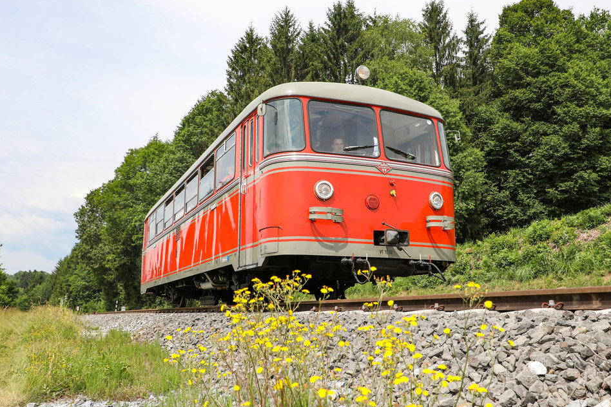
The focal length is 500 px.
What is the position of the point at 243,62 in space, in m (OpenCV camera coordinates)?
(-4.39, -10.10, 35.79)

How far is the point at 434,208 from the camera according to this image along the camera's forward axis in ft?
23.3

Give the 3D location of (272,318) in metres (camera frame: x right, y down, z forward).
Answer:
(-0.18, 0.61, 2.63)

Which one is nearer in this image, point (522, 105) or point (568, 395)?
point (568, 395)

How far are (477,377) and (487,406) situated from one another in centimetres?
136

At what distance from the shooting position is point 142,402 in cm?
463

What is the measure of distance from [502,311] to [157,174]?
32298 mm

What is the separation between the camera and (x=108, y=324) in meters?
12.7

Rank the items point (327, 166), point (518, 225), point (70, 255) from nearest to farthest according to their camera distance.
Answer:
1. point (327, 166)
2. point (518, 225)
3. point (70, 255)

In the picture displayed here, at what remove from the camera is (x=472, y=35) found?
111 feet

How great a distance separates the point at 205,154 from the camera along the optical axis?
9.82 metres

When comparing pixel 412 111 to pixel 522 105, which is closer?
pixel 412 111

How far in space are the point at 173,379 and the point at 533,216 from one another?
24326 millimetres

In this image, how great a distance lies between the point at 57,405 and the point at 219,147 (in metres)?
5.20

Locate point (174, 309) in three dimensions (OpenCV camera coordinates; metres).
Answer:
(-3.38, 2.75, 12.89)

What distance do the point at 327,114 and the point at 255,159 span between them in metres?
1.17

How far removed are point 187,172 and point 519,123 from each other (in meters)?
22.0

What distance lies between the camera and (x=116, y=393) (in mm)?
5058

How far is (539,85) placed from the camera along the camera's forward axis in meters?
27.2

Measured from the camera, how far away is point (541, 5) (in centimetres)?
3230

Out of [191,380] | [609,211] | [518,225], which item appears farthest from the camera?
[518,225]

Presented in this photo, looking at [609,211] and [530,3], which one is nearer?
[609,211]

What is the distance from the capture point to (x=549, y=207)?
25014 millimetres
